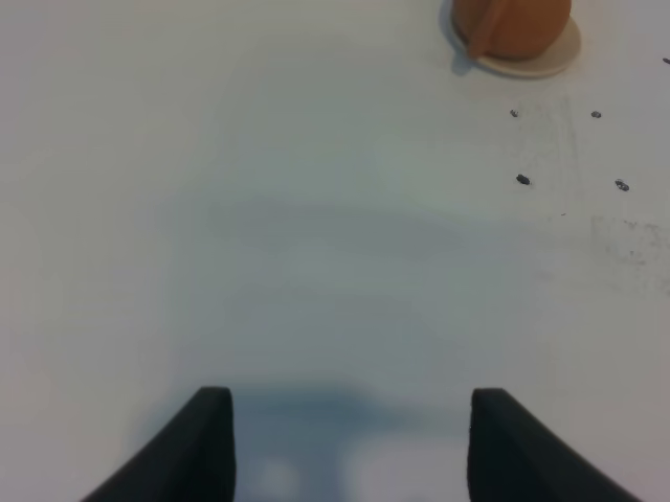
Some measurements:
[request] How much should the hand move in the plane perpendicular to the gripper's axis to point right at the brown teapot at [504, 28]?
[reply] Right by 11.8 cm and up by 4.5 cm
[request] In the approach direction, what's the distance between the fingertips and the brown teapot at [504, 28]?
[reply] 39.0 cm
